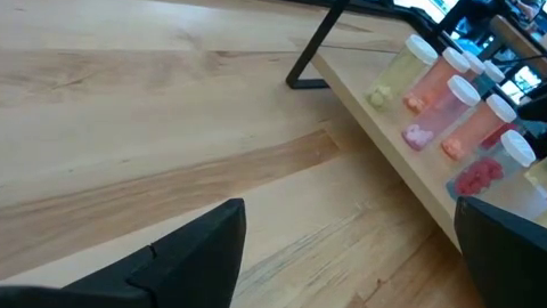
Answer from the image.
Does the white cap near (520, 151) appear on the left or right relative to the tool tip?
Right.
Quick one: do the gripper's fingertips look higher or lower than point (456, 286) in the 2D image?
Higher.
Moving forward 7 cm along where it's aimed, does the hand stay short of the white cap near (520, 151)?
Yes.
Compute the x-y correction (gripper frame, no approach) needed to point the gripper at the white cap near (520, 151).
Right: 12.7 cm, down: 3.0 cm.
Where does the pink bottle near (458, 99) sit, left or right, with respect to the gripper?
Right.
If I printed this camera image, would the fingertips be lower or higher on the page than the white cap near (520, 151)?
Lower.
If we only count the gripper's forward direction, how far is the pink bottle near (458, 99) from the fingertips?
~16.9 cm.
